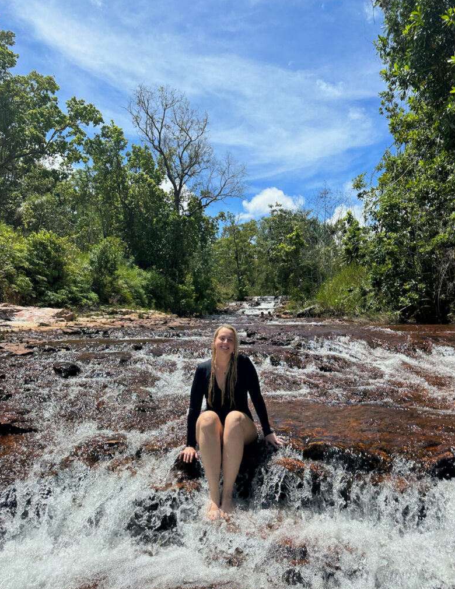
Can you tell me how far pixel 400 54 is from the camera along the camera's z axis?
692 cm

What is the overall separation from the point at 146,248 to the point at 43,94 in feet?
46.9

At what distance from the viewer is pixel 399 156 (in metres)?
11.1

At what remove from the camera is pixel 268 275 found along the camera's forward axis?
4246 cm

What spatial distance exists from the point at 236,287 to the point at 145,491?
117ft

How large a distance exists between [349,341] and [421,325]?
3.75 metres

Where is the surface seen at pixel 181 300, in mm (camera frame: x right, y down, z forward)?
(-2613, 370, 19463)

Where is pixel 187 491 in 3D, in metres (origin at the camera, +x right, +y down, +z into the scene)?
(-0.30, 1.50, 2.59)

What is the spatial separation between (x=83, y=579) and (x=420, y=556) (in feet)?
6.63

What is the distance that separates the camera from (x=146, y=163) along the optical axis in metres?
22.1

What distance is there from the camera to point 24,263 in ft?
39.4

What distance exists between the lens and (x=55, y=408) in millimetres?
3815

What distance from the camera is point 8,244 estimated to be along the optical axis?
11847 millimetres

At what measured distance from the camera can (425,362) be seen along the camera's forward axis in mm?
6016

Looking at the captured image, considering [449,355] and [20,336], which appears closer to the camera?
[449,355]

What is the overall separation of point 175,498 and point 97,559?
602 millimetres

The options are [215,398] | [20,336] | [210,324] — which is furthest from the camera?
[210,324]

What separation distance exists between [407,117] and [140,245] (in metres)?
15.3

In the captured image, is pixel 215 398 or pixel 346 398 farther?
pixel 346 398

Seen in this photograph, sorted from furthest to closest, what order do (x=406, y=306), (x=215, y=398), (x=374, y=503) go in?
1. (x=406, y=306)
2. (x=215, y=398)
3. (x=374, y=503)

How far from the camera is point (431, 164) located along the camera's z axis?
8711 mm

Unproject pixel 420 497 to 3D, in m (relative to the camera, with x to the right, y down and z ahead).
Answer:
(1.35, 1.41, 2.37)

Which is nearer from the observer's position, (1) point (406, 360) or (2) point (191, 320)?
(1) point (406, 360)
